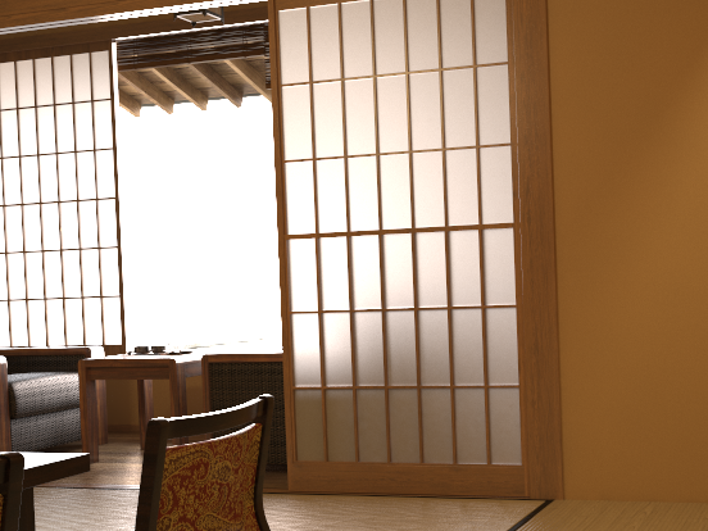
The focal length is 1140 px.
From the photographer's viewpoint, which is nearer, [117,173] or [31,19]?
[31,19]

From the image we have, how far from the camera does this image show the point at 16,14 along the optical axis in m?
4.98

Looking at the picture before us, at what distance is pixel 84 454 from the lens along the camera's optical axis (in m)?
3.25

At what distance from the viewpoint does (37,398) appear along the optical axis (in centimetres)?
574

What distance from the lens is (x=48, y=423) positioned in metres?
5.86

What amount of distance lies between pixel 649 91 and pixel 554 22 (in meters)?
0.43

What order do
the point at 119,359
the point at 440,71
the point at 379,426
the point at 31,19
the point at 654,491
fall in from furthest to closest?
the point at 379,426
the point at 119,359
the point at 31,19
the point at 440,71
the point at 654,491

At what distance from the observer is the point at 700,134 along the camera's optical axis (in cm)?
383

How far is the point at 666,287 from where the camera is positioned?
387 centimetres

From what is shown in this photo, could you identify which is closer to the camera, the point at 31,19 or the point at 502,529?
the point at 502,529

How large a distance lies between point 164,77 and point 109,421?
2.55 metres

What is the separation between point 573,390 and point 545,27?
1299mm

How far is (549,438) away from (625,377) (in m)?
0.35

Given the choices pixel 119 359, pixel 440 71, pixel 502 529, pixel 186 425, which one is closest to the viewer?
pixel 186 425

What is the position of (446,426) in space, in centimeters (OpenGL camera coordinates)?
(55, -95, -669)

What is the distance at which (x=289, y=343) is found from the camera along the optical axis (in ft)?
14.7

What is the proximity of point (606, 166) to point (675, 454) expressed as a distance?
104 cm

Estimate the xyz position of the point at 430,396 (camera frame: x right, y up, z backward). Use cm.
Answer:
(45, -77, -666)

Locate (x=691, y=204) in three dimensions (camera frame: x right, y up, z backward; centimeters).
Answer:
(116, 21, -384)

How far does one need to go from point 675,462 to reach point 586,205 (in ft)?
3.13

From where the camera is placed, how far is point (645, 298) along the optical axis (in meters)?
3.90

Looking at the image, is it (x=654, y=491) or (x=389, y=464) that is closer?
(x=654, y=491)

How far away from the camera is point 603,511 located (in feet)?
12.4
